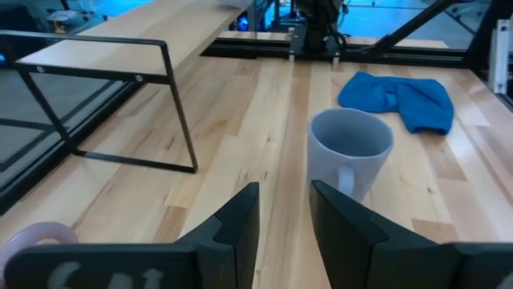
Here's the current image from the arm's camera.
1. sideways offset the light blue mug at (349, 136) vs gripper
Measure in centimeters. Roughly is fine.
Right 10 cm.
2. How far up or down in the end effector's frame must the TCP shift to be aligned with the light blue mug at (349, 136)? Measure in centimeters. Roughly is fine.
Down 4 cm.
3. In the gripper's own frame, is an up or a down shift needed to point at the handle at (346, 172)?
Down.
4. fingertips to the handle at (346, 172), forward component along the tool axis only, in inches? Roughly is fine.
5 in.
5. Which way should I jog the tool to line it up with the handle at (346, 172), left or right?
Right.
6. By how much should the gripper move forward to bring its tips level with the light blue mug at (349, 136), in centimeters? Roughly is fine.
21 cm.
